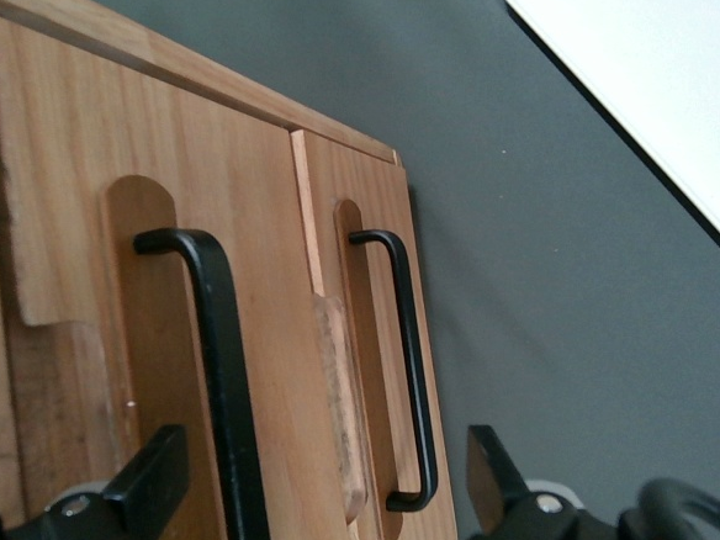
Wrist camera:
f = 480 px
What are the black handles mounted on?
Wooden cabinet doors
What's the z-distance of the surface at (370, 265) from the camera, in cm?
31.4 cm
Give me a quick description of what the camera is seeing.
A tilted view of a wooden cabinet with black bar handles against a grey wall, with dark gripper fingers at the bottom edge.
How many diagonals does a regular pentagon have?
Five
Depth estimate for the thin black bar handle at (217, 381), please. Report lengths in cm.
14.8 cm
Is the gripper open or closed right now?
Open
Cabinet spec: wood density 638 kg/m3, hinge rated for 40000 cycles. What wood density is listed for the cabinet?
The listed wood density is 638 kg/m3.
Length of the straight line joining the thin black bar handle at (217, 381) and the surface at (210, 266), in cm?
3.6 cm
The surface at (660, 446) — depth, in cm?
33.4 cm
